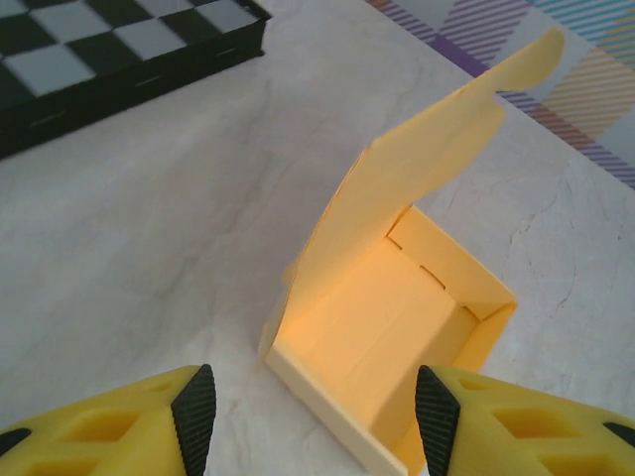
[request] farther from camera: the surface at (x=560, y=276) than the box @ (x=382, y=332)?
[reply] yes
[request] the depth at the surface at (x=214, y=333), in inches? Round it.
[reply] Somewhere near 10 in.
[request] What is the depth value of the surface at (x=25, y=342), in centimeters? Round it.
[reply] It's about 21 cm away.
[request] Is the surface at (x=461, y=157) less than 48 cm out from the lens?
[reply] yes
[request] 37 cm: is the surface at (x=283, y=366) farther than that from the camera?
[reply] no
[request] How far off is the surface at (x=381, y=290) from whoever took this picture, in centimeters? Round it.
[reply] It's about 29 cm away.
